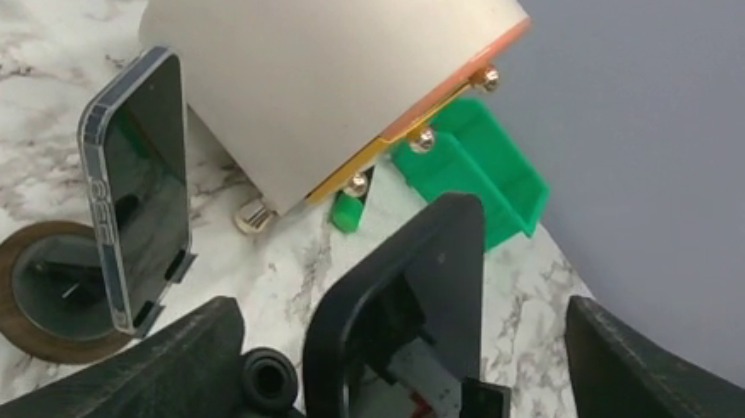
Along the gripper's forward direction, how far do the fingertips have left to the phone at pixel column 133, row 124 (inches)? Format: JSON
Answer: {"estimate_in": 5.5}
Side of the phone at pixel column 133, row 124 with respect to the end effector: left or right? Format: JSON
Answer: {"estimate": "left"}
